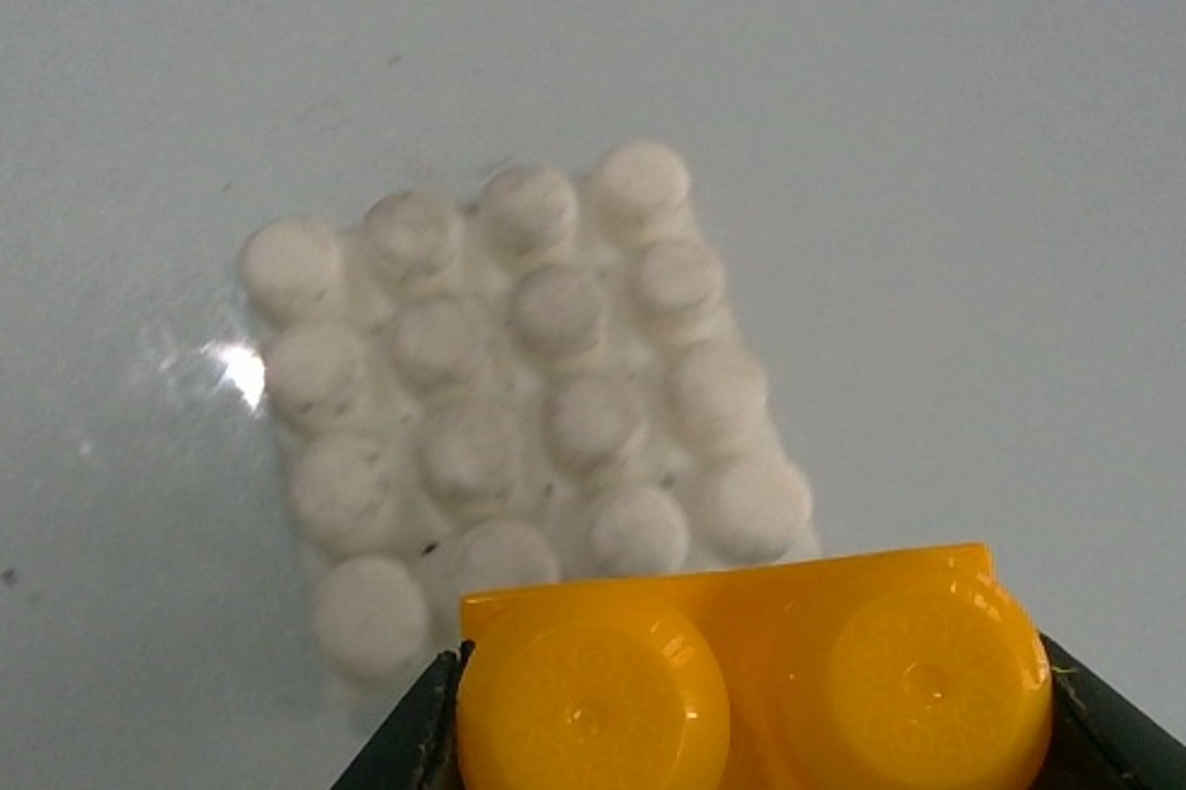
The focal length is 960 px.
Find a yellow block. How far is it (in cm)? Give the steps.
Position in the image: (846, 699)
Edges: (460, 737), (1048, 681)
Span in the image = √((1048 - 460)² + (737 - 681)²) = 591 px
Actual span ≈ 5.5 cm
Depth = focal length × actual span / span in the image = 960 × 5.5 / 591 = 8.9 cm
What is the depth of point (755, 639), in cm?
10.1
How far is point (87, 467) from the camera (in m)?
0.25
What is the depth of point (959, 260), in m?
0.29
